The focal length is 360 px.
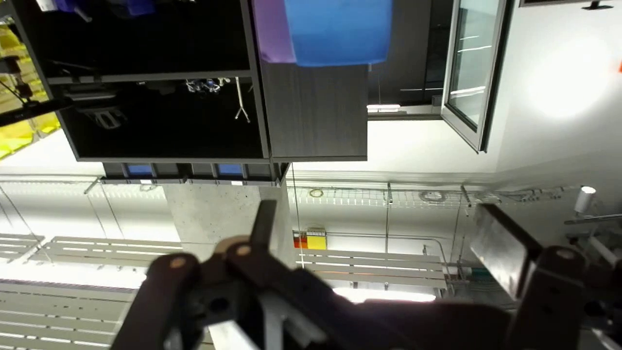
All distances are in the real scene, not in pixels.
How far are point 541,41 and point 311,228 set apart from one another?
9.560 feet

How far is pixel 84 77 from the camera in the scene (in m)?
1.35

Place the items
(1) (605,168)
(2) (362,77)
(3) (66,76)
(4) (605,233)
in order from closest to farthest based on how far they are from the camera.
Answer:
1. (2) (362,77)
2. (3) (66,76)
3. (1) (605,168)
4. (4) (605,233)

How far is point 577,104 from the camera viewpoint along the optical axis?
9.918 feet

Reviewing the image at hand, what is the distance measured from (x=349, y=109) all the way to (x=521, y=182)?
293.4 centimetres

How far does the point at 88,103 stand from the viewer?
4.768ft

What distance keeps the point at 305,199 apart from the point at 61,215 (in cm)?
329.6

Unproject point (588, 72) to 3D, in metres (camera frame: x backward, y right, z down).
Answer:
(-2.881, 2.234, -0.825)

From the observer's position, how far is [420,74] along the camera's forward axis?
4.23 metres

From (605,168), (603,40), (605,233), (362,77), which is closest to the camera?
(362,77)

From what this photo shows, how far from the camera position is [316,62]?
0.451ft

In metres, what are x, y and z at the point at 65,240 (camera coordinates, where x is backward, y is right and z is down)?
(-4.824, -3.326, 0.893)

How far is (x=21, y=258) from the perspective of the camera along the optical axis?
462.4 centimetres

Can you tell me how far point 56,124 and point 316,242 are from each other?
10.597ft

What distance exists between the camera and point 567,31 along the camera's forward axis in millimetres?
2763

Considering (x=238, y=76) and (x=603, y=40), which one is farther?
(x=603, y=40)

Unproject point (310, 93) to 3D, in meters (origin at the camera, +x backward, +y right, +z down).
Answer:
(-1.264, -0.004, -0.290)

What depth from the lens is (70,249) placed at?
473.4 centimetres

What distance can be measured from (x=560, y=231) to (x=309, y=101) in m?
3.62

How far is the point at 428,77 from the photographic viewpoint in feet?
13.76

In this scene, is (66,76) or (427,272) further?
(427,272)

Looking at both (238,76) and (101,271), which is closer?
(238,76)

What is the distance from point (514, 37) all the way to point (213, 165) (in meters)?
2.66
